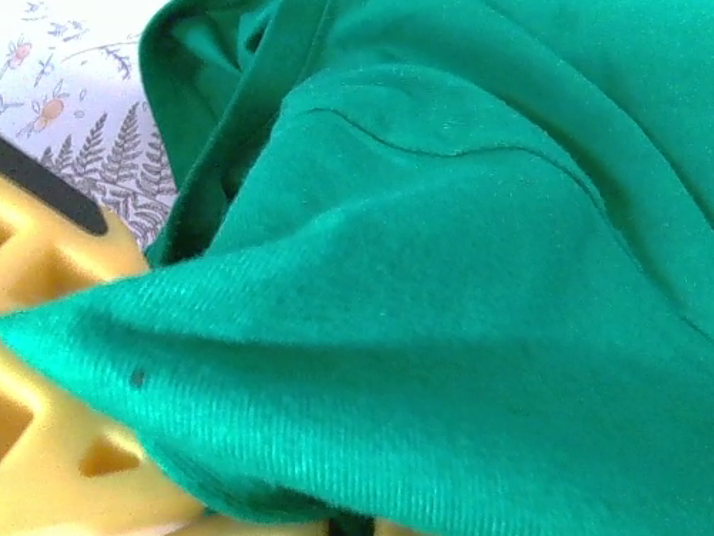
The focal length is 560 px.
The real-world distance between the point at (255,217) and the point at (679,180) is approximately 4.4 inches.
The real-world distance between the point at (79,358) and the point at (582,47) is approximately 6.6 inches.
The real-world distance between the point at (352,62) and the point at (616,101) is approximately 3.4 inches.
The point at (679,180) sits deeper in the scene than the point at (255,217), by 1.8 inches.
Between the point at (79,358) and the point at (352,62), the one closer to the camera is the point at (79,358).
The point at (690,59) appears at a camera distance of 6.3 inches.
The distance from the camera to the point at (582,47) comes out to 6.7 inches.
